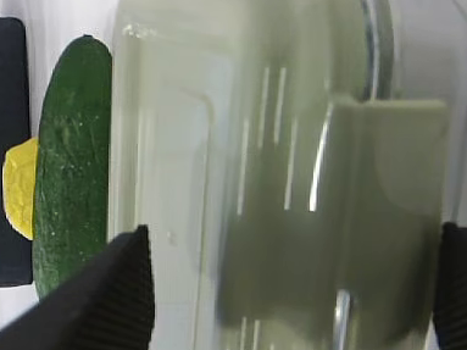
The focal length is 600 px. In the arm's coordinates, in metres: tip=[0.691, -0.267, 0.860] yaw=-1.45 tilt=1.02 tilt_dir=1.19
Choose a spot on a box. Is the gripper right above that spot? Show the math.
Box: at (271, 115)
Spot straight below the gripper: (290, 266)
Offset right in the picture ≈ 0.009 m (measured in the arm's xy plane; from this camera angle, the point appears left of the landing spot)
Offset up in the picture ≈ 0.030 m
Picture right, in the arm's axes = (cos(yaw), sin(yaw)) = (cos(-1.45), sin(-1.45)) = (0.121, -0.993)
Picture up, in the arm's axes = (-sin(yaw), cos(yaw)) = (0.993, 0.121)
Move = offset right * picture right + offset up * picture up = 0.009 * (0.121, -0.993) + 0.030 * (0.993, 0.121) = (0.031, -0.005) m
Target = tip + move = (0.691, -0.267) + (0.031, -0.005) = (0.722, -0.272) m
Distance to move = sqrt(0.031^2 + (-0.005)^2) = 0.031 m
Lined up (within 0.02 m)? 0.031 >= 0.02, so no
